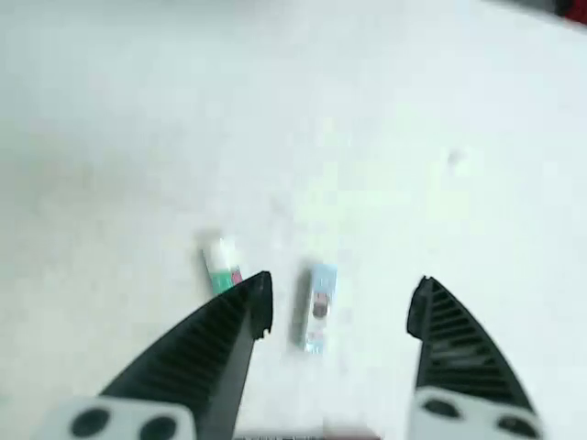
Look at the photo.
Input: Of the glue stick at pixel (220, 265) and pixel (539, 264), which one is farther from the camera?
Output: pixel (539, 264)
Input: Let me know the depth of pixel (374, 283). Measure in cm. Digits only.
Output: 37.1
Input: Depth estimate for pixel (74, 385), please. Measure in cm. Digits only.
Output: 28.1
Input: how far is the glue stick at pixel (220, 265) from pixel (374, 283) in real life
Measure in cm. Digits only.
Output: 13.8
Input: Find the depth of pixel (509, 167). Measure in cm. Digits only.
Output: 44.8
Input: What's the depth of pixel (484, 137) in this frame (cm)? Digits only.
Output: 45.1
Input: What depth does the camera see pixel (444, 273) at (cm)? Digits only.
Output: 39.3
